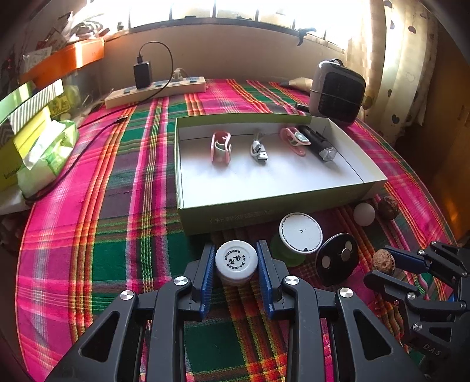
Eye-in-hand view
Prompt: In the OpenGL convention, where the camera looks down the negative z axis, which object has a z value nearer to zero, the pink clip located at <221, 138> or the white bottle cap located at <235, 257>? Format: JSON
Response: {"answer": "the white bottle cap"}

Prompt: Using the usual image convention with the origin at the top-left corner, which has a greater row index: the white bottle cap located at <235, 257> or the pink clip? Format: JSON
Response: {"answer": "the white bottle cap"}

